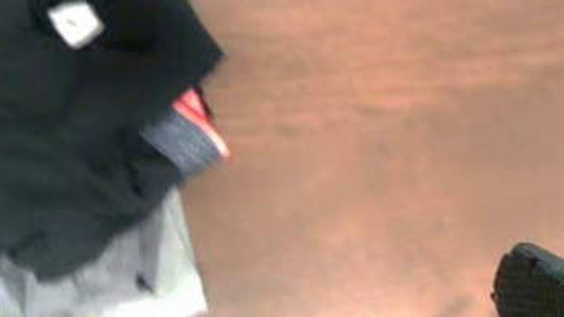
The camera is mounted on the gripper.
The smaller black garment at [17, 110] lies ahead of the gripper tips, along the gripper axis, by 0.240 m.
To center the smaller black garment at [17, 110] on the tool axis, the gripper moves 0.154 m to the left and 0.099 m down.
